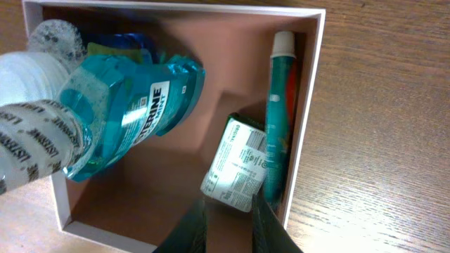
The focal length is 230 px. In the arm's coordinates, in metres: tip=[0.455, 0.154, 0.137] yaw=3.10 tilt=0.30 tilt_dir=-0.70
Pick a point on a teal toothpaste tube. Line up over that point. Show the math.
Teal toothpaste tube: at (279, 120)
Spot straight below the gripper: (254, 134)
Gap right in the picture ≈ 0.021 m
Gap up in the picture ≈ 0.017 m
Picture right, in the arm's axes = (cos(yaw), sin(yaw)) = (cos(3.10), sin(3.10)) = (-0.999, 0.042)
Picture up, in the arm's axes = (-sin(yaw), cos(yaw)) = (-0.042, -0.999)
Move = gap right × picture right + gap up × picture up = 0.021 × (-0.999, 0.042) + 0.017 × (-0.042, -0.999) = (-0.022, -0.016) m
Goal = tip + move = (0.455, 0.154) + (-0.022, -0.016) = (0.433, 0.138) m
Length of the move = √((-0.022)² + (-0.016)²) = 0.027 m
Already lined up (within 0.02 m)? 0.027 ≥ 0.02, so no
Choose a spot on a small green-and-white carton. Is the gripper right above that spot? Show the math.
Small green-and-white carton: at (235, 165)
Spot straight below the gripper: (254, 134)
Gap right in the picture ≈ -0.016 m
Gap up in the picture ≈ -0.032 m
Picture right, in the arm's axes = (cos(yaw), sin(yaw)) = (cos(3.10), sin(3.10)) = (-0.999, 0.042)
Picture up, in the arm's axes = (-sin(yaw), cos(yaw)) = (-0.042, -0.999)
Move = gap right × picture right + gap up × picture up = -0.016 × (-0.999, 0.042) + (-0.032) × (-0.042, -0.999) = (0.017, 0.031) m
Goal = tip + move = (0.455, 0.154) + (0.017, 0.031) = (0.472, 0.185) m
Length of the move = √(0.017² + 0.031²) = 0.035 m
Lined up (within 0.02 m)? 0.035 ≥ 0.02, so no
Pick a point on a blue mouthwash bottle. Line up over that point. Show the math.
Blue mouthwash bottle: at (133, 112)
Spot straight below the gripper: (254, 134)
Gap right in the picture ≈ -0.056 m
Gap up in the picture ≈ 0.033 m
Picture right, in the arm's axes = (cos(yaw), sin(yaw)) = (cos(3.10), sin(3.10)) = (-0.999, 0.042)
Picture up, in the arm's axes = (-sin(yaw), cos(yaw)) = (-0.042, -0.999)
Move = gap right × picture right + gap up × picture up = -0.056 × (-0.999, 0.042) + 0.033 × (-0.042, -0.999) = (0.055, -0.035) m
Goal = tip + move = (0.455, 0.154) + (0.055, -0.035) = (0.510, 0.119) m
Length of the move = √(0.055² + (-0.035)²) = 0.065 m
Already lined up (within 0.02 m)? 0.065 ≥ 0.02, so no
